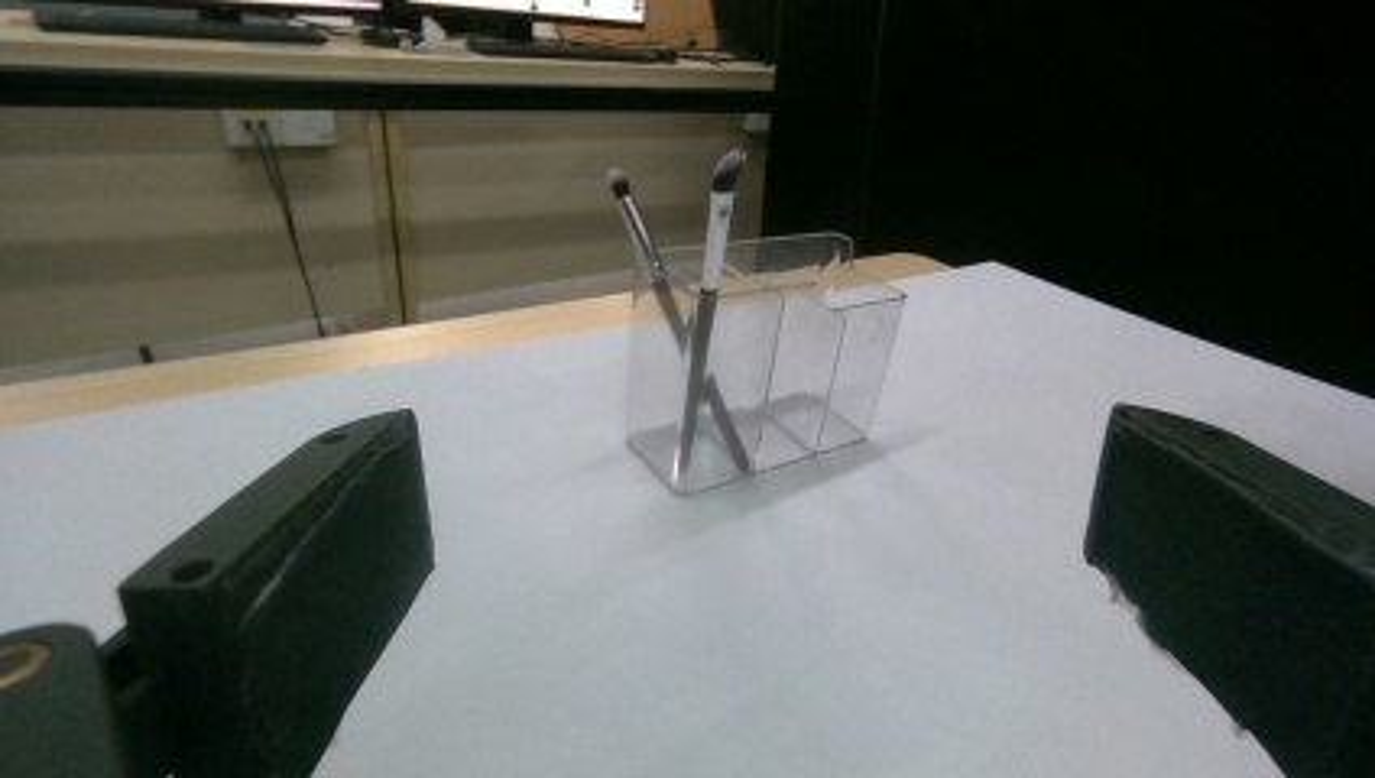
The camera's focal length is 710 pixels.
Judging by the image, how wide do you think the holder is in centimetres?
approx. 13.2 centimetres

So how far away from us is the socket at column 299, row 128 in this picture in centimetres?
approx. 122.4 centimetres

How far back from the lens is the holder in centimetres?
approx. 31.6 centimetres

